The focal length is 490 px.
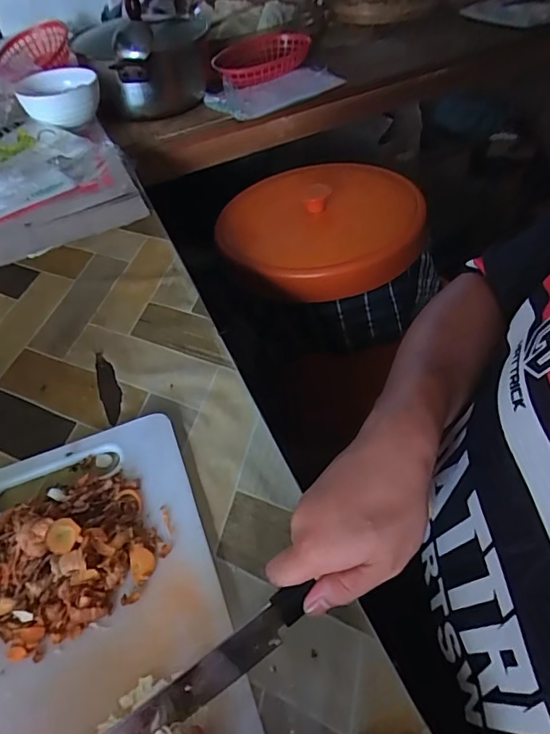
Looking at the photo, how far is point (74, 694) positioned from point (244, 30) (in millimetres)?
1139

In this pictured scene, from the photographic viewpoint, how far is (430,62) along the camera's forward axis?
1.013 m

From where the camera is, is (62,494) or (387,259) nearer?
(62,494)

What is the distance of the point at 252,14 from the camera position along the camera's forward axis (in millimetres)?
993

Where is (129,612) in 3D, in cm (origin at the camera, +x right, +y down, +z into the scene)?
(-9.7, 16.5, 32.9)

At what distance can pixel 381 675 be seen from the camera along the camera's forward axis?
298 mm

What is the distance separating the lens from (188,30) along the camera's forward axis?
82.9 centimetres

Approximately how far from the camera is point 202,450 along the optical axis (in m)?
0.417

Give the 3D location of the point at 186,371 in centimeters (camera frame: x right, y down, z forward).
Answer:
(-8.7, 0.5, 47.9)

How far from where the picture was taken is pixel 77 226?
640mm

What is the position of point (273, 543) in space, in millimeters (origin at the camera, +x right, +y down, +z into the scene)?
(-1, 129, 357)

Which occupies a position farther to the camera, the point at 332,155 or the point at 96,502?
the point at 332,155

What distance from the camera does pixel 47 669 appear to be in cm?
30.9

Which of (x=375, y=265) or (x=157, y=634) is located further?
(x=375, y=265)

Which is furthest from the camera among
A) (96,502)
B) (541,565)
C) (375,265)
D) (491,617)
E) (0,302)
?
(375,265)

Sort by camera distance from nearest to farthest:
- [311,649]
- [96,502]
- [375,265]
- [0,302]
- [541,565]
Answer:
[541,565] → [311,649] → [96,502] → [0,302] → [375,265]

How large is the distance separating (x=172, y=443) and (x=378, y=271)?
16.23 inches

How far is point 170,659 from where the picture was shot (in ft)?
1.009

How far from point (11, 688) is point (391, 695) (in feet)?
0.764

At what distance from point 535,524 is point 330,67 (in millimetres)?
961

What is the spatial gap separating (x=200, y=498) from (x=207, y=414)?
82 mm

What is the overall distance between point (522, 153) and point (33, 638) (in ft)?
5.269

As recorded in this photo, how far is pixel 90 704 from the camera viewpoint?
295mm
